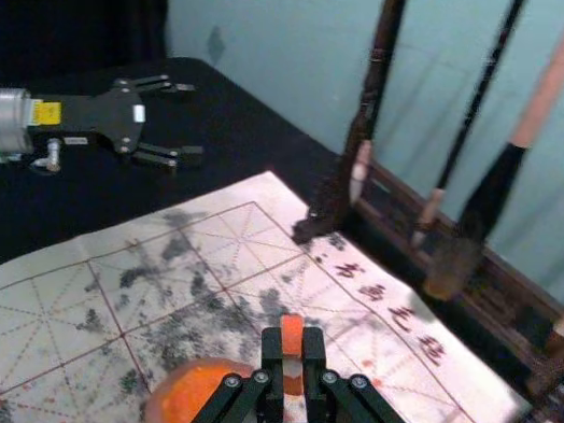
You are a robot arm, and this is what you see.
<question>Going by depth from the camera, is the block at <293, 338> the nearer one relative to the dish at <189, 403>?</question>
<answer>Yes.</answer>
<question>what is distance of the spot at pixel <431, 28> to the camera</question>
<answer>17.2 in.</answer>
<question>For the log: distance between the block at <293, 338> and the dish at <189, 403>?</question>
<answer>7.5 in.</answer>
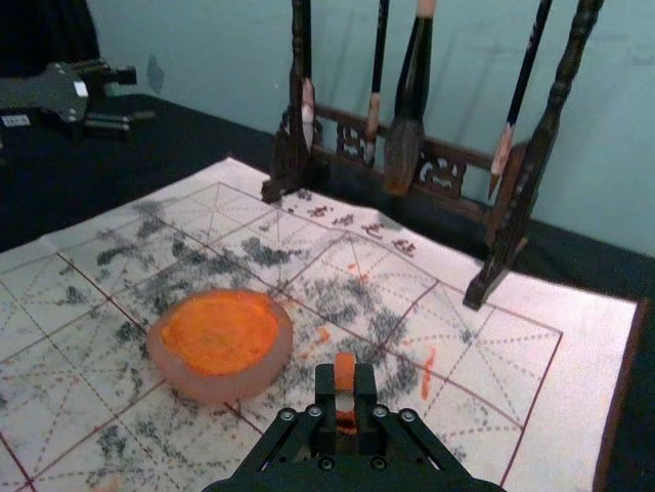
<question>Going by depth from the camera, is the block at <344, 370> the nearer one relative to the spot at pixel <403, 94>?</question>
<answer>Yes.</answer>
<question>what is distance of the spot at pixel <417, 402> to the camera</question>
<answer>10.0 in.</answer>
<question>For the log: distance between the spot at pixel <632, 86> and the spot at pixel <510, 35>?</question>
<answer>4.5 in.</answer>
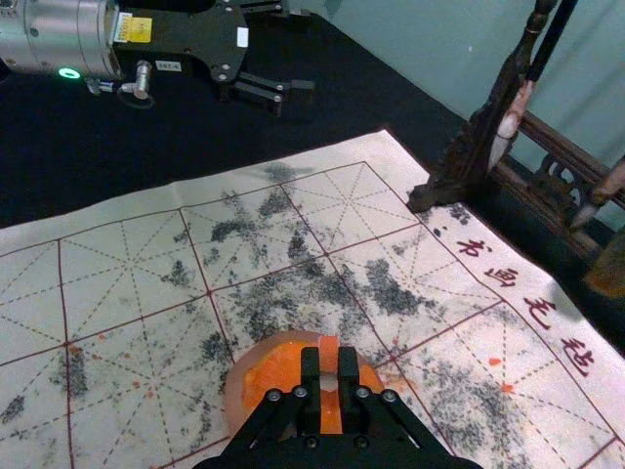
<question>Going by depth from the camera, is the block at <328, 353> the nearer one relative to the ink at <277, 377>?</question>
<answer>Yes.</answer>
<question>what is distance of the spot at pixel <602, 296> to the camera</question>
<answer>11.7 in.</answer>
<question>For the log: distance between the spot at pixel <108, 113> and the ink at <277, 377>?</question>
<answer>15.1 in.</answer>
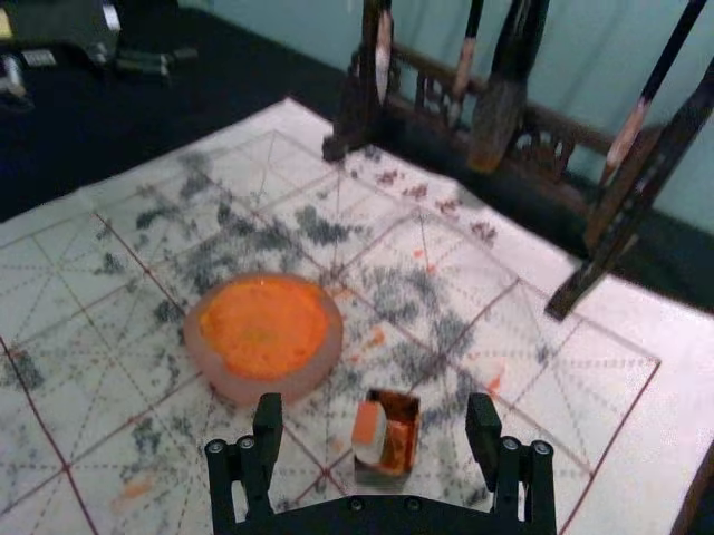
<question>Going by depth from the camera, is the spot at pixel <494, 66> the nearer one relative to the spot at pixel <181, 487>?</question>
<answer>No.</answer>
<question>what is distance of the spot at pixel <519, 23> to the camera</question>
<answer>10.0 in.</answer>
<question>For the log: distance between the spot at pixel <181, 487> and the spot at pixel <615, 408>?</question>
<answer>9.8 in.</answer>
